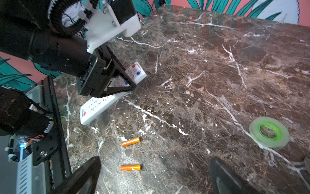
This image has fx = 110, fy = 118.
Q: Depth reading at the green roll located at (269, 132)? Round it.
A: 8 inches
Q: Operator question: is the green roll located at (269, 132) to the gripper's left in this view? Reply YES or NO.
A: NO
